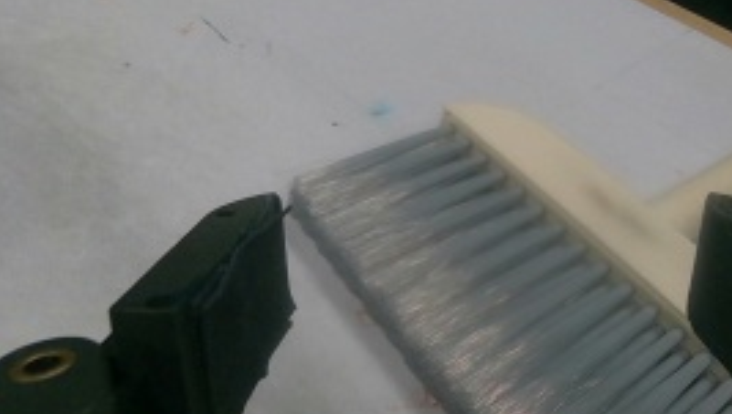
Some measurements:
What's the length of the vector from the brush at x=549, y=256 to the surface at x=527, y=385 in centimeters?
4.7 cm

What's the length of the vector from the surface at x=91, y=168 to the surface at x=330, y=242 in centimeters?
8.4 cm

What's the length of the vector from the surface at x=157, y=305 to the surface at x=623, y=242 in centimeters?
15.0 cm

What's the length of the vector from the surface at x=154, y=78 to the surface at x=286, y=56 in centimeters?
5.7 cm

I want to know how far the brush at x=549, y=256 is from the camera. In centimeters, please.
17.9 cm

